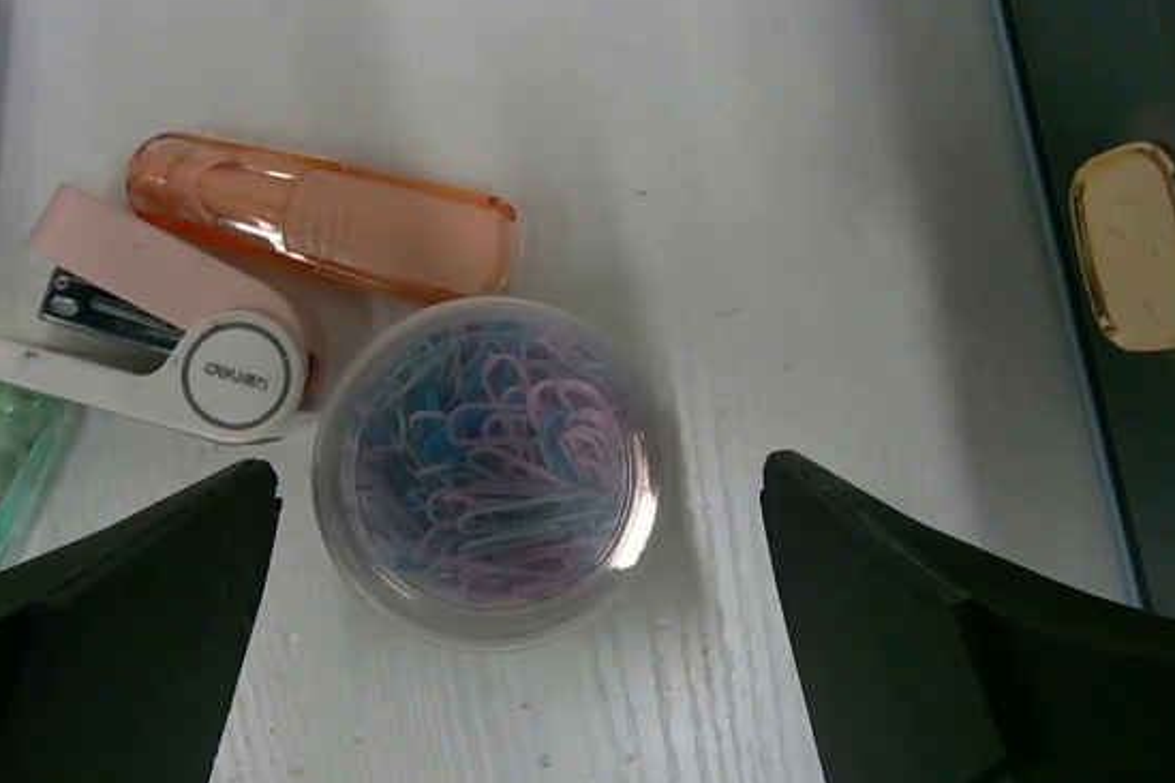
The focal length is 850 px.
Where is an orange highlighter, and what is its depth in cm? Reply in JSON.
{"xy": [379, 232], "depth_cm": 17.9}
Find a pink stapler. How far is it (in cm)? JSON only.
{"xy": [236, 375], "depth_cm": 16.3}
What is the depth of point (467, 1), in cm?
19.4
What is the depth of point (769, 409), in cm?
19.6
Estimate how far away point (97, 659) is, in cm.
9.1
